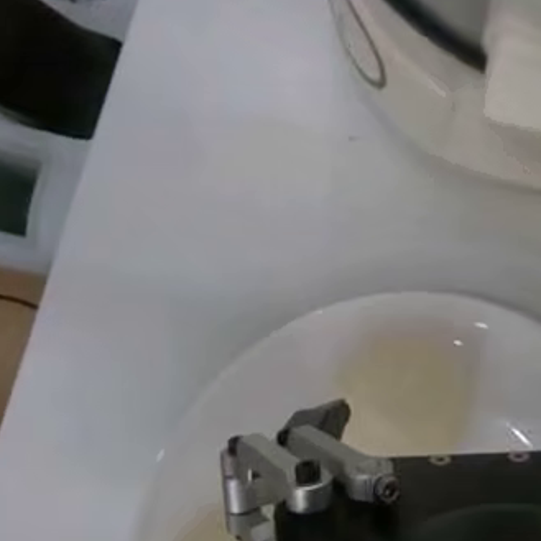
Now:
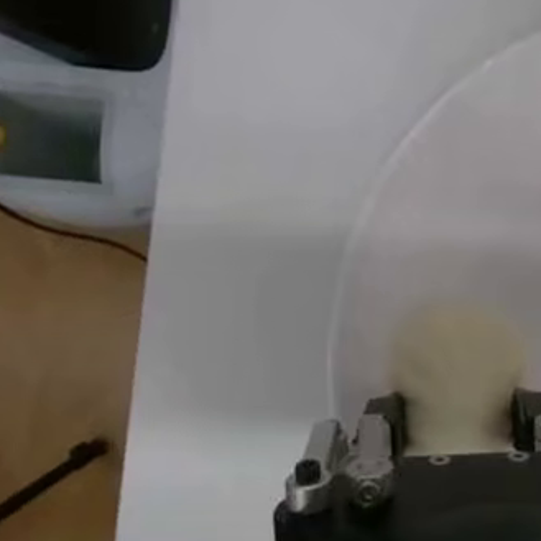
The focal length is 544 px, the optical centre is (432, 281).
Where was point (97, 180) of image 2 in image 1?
[22, 232]
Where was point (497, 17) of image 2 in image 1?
[321, 258]
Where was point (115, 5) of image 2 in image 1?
[66, 80]
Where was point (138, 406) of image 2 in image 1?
out of view
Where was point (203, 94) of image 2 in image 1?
[71, 290]
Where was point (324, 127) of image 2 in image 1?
[167, 330]
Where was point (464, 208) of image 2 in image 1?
[262, 416]
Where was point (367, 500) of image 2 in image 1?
on the gripper
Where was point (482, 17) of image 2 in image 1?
[309, 257]
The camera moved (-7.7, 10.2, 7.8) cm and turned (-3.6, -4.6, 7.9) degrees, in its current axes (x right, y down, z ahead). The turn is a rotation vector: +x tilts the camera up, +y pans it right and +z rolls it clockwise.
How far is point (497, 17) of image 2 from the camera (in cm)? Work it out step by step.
Match in image 1: (321, 258)
Lens distortion: small
Corrected for the turn = (321, 258) rotated by (3.6, 4.6, -7.9) degrees = (361, 237)
Shift in y = 237 − 17 = 220 px
Pixels from centre = 237 − 281 = -44 px
Depth = (focal length × move down − pixels from centre × move ahead) ÷ shift = (544 × 10.2 − (-44) × 7.8) ÷ 220 = (5548.8 − (-343.2)) ÷ 220 = 5892 ÷ 220 = 26.8 cm
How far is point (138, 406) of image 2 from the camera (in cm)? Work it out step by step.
Match in image 1: out of view, so can't triangulate
Estimated depth ≈ 24.8 cm
